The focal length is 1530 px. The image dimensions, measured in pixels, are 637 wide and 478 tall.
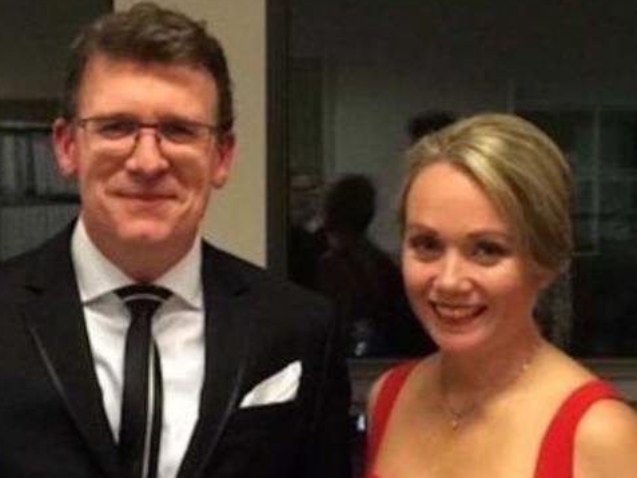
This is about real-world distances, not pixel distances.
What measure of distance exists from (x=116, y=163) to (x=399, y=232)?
46cm

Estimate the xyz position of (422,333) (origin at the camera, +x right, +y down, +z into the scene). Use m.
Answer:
(0.24, 0.21, 3.46)

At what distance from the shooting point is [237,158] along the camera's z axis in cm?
320

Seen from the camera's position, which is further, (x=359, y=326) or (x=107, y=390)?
(x=359, y=326)

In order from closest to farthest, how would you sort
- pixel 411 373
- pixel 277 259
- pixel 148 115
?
1. pixel 148 115
2. pixel 411 373
3. pixel 277 259

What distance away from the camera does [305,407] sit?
6.33 feet

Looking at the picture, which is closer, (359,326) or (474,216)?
(474,216)

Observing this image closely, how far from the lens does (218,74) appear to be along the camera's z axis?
5.90ft

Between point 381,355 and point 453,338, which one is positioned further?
point 381,355

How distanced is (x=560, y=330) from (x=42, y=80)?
1327 millimetres

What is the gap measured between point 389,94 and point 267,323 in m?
1.68

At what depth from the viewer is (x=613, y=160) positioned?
11.6 feet

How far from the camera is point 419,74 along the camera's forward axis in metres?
3.54

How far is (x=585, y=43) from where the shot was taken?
3.57m

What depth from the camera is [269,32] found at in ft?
10.6

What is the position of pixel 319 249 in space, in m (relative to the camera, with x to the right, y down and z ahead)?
(0.00, 0.02, 3.48)

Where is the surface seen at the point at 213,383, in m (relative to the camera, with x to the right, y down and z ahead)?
(-0.13, 0.17, 1.82)

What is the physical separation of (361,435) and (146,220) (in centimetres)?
61

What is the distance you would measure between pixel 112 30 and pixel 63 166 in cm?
17

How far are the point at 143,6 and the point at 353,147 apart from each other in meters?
1.73

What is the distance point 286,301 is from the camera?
197cm

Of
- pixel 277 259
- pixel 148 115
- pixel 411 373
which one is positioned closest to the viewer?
pixel 148 115

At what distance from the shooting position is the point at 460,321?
1916mm
